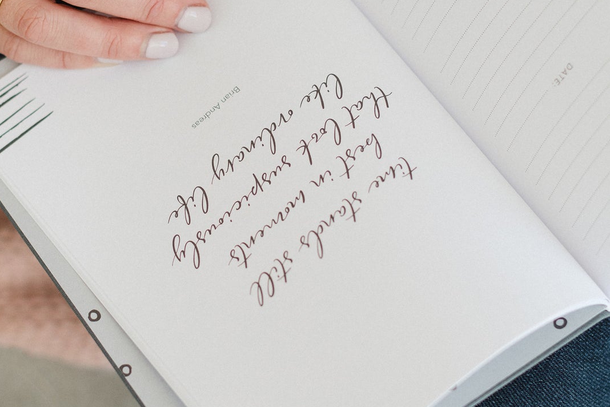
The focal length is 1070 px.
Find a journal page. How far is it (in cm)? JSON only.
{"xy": [280, 216], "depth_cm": 39.7}
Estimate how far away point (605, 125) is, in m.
0.373
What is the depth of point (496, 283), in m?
0.378
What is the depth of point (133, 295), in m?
0.403
